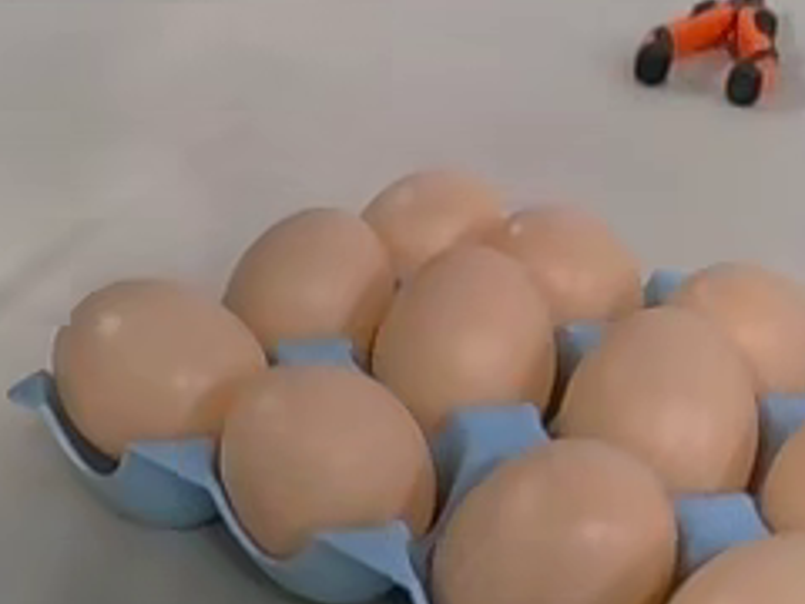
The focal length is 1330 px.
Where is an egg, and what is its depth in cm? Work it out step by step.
Position in the image: (561, 551)
Opposite edges: (430, 571), (673, 523)
Size in pixels = sqrt((673 - 430)**2 + (571 - 523)**2) = 248 px
Physical size ~ 4.4 cm
Distance from the camera = focal length * physical size / size in pixels = 1330 * 4.4 / 248 = 23.6 cm
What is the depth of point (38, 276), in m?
0.383
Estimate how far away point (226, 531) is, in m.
0.292
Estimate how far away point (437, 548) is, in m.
0.242
